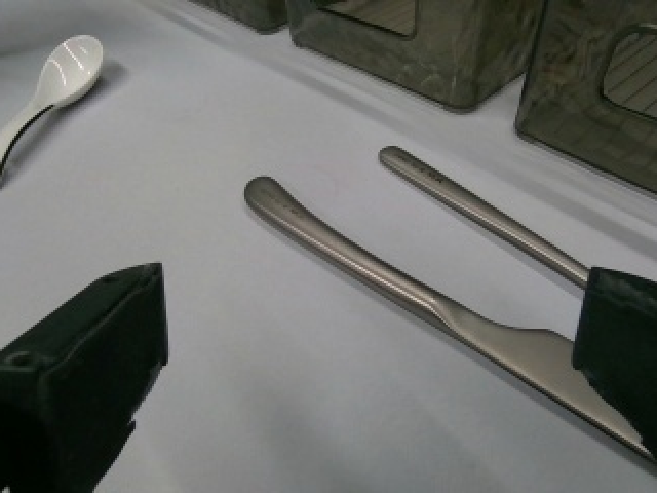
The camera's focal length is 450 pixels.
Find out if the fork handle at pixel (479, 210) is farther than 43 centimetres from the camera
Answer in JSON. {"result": false}
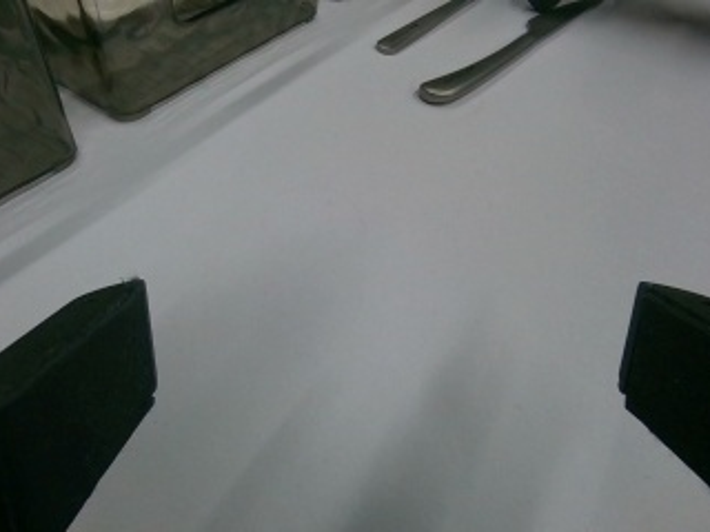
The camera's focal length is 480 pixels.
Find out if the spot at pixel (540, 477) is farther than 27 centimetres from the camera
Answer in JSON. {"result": false}
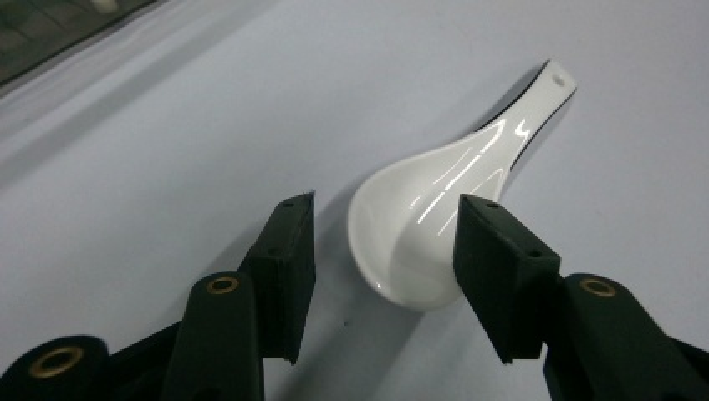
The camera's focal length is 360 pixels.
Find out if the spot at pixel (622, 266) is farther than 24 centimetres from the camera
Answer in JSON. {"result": false}
